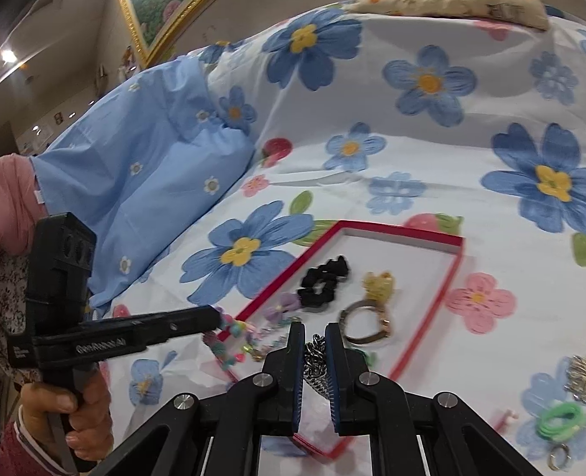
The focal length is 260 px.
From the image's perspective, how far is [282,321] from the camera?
315 mm

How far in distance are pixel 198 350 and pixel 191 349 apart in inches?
0.39

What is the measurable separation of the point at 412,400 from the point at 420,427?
0.034 ft

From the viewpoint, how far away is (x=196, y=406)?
0.204 ft

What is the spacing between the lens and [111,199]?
636 millimetres

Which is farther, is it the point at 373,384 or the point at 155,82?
the point at 155,82

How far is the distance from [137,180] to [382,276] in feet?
2.486

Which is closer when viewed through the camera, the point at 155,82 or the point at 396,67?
the point at 396,67

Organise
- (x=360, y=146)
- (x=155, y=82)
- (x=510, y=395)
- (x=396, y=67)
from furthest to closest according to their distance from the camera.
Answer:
(x=155, y=82)
(x=360, y=146)
(x=396, y=67)
(x=510, y=395)

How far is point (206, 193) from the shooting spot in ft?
2.190

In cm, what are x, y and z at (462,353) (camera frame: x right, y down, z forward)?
(15.8, 10.5, 18.5)

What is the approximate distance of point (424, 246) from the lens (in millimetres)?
321

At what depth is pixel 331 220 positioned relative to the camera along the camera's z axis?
0.457 metres

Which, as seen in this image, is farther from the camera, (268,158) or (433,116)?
(268,158)

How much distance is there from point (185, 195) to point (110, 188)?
26.8cm

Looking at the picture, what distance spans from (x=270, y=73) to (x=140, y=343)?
2.151ft

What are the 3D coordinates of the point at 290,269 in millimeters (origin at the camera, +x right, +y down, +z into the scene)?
(-3, 46, 372)

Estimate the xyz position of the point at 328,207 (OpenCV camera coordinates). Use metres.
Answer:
(0.067, -0.058, 0.486)

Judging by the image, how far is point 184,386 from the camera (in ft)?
0.781

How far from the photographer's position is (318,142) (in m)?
0.605

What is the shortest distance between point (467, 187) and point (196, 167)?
2.118ft

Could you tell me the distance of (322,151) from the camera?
0.588 m

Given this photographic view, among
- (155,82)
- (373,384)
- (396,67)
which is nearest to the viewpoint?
(373,384)
